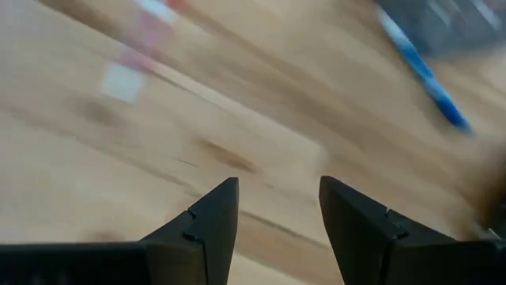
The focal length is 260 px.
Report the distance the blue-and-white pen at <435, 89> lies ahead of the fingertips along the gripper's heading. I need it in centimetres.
16.3 centimetres.
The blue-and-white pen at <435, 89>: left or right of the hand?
Right.
